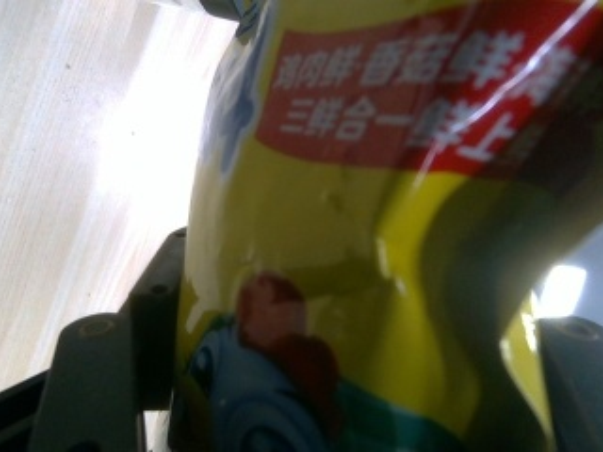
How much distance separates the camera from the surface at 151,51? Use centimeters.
22 cm
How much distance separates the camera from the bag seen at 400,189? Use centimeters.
5 cm
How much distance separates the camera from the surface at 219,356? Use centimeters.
6 cm
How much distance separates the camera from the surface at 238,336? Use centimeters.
6 cm
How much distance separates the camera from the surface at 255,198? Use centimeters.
6 cm
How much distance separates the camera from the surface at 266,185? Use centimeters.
6 cm
